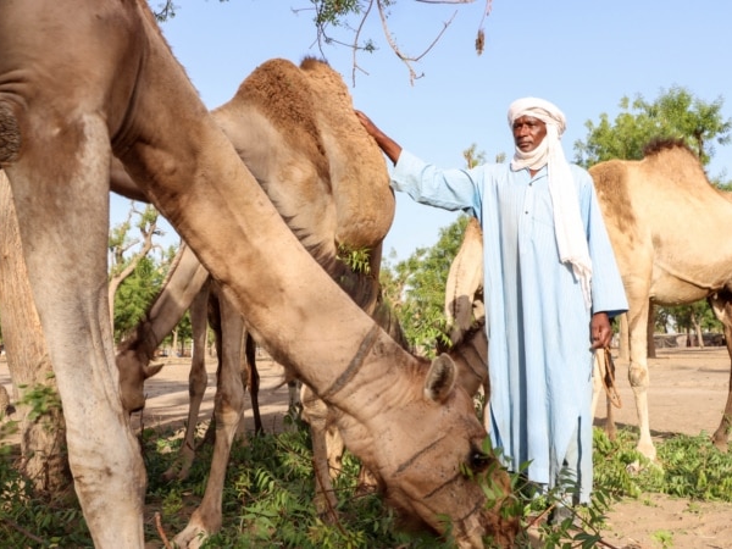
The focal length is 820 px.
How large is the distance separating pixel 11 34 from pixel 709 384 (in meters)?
16.9

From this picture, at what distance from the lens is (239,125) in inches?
214

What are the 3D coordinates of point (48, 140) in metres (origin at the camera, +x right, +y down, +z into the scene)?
(-0.93, -0.39, 2.37)

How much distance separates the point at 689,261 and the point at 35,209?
25.7 ft

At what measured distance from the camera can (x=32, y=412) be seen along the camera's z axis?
12.5 ft

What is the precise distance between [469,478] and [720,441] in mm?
6170

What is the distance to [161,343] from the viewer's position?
5.81 m

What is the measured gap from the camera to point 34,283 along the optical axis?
93.0 inches

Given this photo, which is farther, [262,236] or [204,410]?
[204,410]

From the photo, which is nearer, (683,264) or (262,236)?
(262,236)

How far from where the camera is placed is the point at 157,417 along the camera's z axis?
1085 cm

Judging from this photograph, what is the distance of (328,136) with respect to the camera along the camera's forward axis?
586 centimetres

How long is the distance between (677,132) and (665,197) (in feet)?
88.3

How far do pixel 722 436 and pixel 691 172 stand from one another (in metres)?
3.14

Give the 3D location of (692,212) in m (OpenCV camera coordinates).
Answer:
(3.54, -0.67, 8.90)

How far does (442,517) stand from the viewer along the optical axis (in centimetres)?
282

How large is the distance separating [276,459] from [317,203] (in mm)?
2256

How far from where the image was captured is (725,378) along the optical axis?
60.7ft

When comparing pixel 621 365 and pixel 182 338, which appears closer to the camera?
pixel 621 365

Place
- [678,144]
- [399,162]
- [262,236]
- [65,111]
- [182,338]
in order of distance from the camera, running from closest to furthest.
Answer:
[65,111], [262,236], [399,162], [678,144], [182,338]

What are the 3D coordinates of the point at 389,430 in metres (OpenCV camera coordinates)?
(0.08, 0.54, 2.85)

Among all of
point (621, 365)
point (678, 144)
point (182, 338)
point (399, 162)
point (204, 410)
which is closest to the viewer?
point (399, 162)

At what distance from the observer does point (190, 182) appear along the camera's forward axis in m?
2.79
